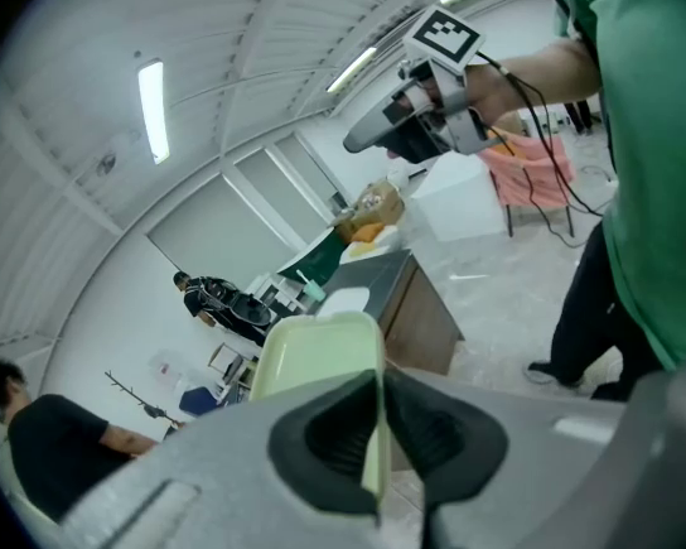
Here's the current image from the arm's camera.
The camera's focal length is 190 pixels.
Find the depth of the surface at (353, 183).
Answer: Approximately 482.6 centimeters.
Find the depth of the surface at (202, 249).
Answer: Approximately 295.9 centimeters.
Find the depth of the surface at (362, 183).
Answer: Approximately 500.7 centimeters.
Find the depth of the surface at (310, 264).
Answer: Approximately 319.8 centimeters.
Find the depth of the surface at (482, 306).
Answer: Approximately 116.0 centimeters.
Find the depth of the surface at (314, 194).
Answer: Approximately 414.5 centimeters.
